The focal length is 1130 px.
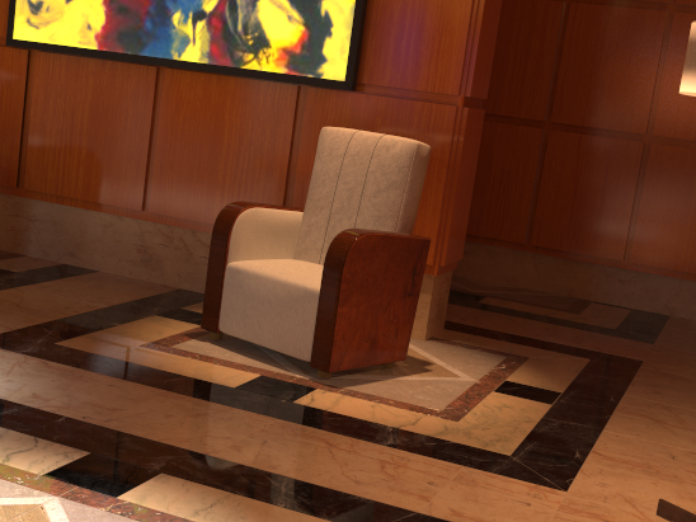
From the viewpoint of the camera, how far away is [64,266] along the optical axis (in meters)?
6.03

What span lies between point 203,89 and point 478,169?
2400 millimetres

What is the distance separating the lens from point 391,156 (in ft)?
15.6

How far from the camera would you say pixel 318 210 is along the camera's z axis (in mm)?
4946

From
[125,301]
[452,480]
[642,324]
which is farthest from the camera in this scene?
[642,324]

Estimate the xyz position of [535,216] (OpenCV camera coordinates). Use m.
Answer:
(1.21, -0.29, 7.35)

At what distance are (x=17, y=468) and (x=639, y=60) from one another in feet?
16.9

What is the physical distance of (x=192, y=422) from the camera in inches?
145

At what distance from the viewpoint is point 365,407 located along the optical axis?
4.14m

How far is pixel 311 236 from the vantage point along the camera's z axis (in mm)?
4953

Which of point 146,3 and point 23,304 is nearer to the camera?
point 23,304

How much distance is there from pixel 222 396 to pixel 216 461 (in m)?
0.69

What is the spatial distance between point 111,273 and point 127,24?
4.32 feet

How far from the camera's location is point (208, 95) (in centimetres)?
565

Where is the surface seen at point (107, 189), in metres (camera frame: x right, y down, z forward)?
(-1.28, -0.38, 5.91)

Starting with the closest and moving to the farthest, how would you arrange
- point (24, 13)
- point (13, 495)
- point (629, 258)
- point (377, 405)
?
point (13, 495) < point (377, 405) < point (24, 13) < point (629, 258)

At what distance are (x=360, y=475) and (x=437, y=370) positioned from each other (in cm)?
152

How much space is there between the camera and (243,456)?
134 inches

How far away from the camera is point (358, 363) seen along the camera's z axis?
4532 mm

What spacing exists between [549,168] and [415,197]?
9.02 feet

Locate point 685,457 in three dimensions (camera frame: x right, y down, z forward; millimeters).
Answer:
(1202, 703, 4085)

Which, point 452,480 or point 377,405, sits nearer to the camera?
point 452,480

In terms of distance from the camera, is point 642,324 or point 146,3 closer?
point 146,3
